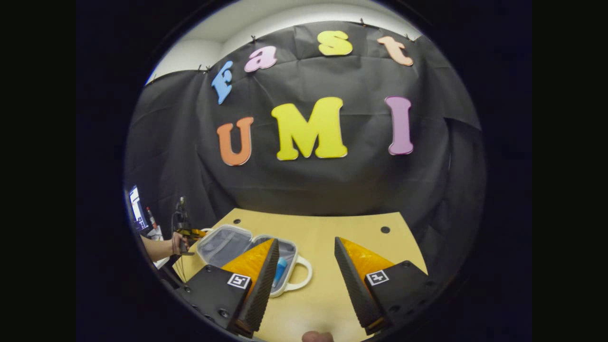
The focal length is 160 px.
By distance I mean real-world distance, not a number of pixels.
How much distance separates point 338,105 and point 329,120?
103mm

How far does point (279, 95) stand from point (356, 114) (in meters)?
0.432

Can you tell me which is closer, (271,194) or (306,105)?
(306,105)

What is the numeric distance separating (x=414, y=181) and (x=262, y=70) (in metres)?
1.139

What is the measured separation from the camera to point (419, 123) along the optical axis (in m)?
0.575

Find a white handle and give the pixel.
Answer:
(300, 279)

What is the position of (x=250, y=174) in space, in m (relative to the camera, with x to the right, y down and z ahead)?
(-0.333, -0.085, 0.961)

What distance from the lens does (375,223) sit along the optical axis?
0.769 metres

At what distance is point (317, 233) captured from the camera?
0.768 meters

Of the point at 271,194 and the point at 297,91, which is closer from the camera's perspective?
the point at 297,91

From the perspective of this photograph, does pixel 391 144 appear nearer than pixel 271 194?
Yes

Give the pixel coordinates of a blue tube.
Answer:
(280, 271)

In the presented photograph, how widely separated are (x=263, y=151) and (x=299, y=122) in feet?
0.934

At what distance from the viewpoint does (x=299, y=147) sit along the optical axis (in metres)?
0.809

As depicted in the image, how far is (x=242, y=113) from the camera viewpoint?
822 millimetres

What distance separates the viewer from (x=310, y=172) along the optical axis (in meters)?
0.839

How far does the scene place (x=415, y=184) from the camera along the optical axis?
2.305ft

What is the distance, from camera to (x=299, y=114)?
73.4 centimetres

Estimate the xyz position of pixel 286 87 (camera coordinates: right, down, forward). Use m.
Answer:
(-0.086, -0.600, 0.687)

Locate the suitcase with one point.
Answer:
(225, 245)

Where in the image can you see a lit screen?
(135, 203)

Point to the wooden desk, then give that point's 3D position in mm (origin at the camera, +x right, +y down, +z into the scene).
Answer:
[327, 232], at (129, 276, 766)
